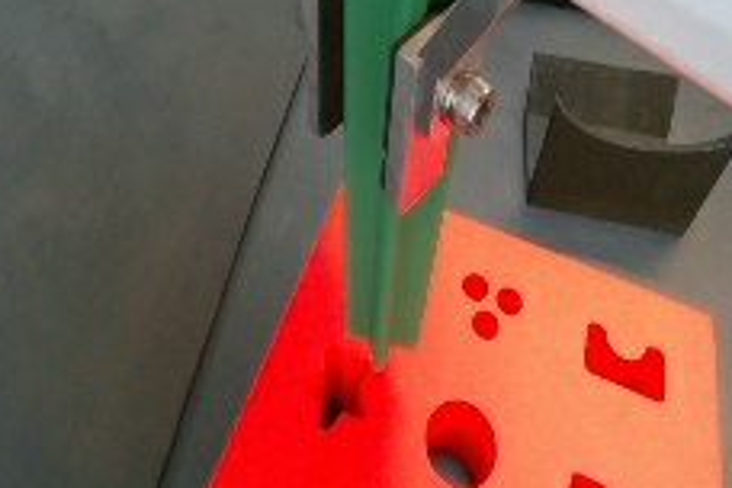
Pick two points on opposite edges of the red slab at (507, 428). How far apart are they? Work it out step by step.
Actual size ~ 24.4 cm
Edge pixels: (239, 428), (717, 428)
Size in the image = 717 - 239 = 478 px
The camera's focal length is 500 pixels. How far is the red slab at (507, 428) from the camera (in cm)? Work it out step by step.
Depth = focal length * actual size / size in the image = 500 * 24.4 / 478 = 25.5 cm
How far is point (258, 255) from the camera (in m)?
0.372
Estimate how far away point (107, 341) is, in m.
0.281
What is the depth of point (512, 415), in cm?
25.9
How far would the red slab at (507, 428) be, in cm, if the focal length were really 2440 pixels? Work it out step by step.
Depth = focal length * actual size / size in the image = 2440 * 24.4 / 478 = 124.6 cm
